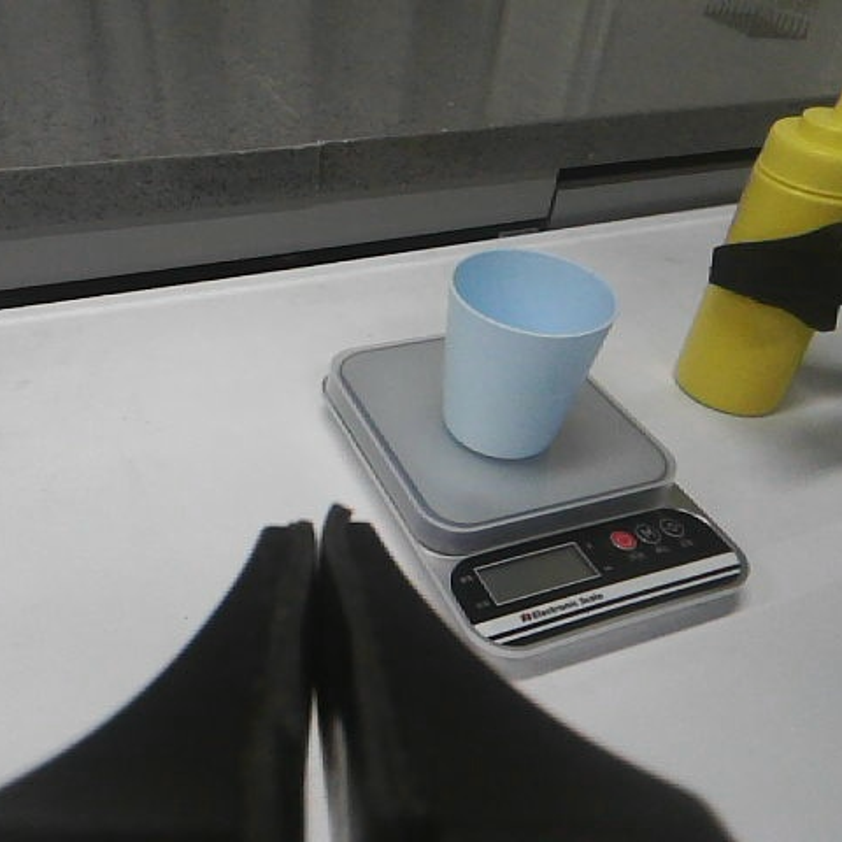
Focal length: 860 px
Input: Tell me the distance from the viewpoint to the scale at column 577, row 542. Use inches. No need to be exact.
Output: 16 in
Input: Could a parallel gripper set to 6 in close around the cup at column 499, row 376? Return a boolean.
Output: True
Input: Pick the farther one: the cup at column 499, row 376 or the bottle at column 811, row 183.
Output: The bottle
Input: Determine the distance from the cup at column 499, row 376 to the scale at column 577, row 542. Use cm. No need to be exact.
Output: 9 cm
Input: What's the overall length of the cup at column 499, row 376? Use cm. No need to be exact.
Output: 10 cm
